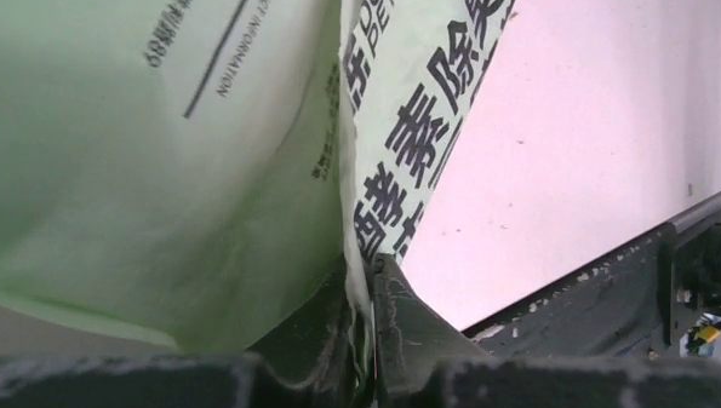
distance camera to the point at (406, 312): 9.9 cm
the point at (413, 44) depth estimate: 14.7 cm
the point at (200, 199) z distance from camera: 12.4 cm
sensor-to-point at (604, 291) distance: 28.7 cm
